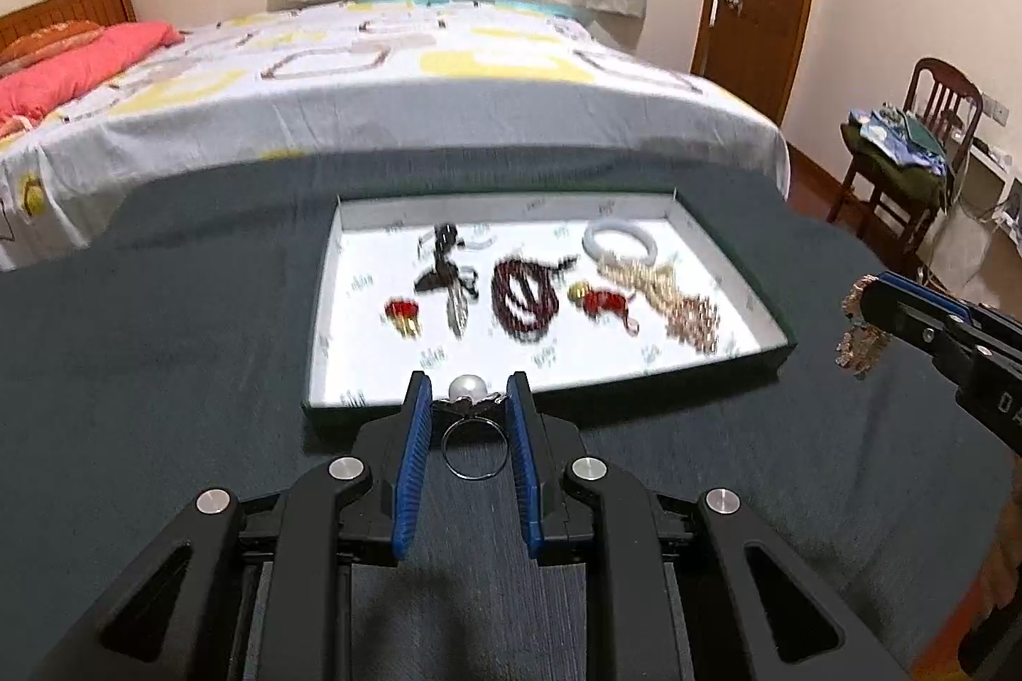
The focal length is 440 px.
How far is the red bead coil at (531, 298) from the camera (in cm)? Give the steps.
Actual size ≈ 4.9 cm
Endpoints: (491, 298), (558, 299)
Size in the image = sqrt((558 - 491)^2 + (299 - 298)^2) = 67 px
Distance from the camera = focal length * actual size / size in the image = 440 * 4.9 / 67 = 32.2 cm
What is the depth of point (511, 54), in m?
0.682
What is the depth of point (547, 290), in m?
0.318
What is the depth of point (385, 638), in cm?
14.3
